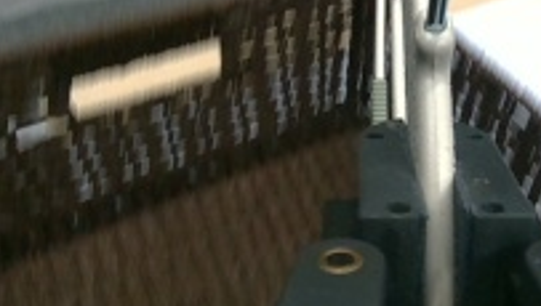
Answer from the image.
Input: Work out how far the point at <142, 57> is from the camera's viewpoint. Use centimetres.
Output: About 30.8 cm.
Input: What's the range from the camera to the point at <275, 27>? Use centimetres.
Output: It's 33.1 cm away.
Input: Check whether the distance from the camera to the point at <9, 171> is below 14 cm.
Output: nope
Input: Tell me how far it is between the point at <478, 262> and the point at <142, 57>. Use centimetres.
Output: Estimated: 25.7 cm.
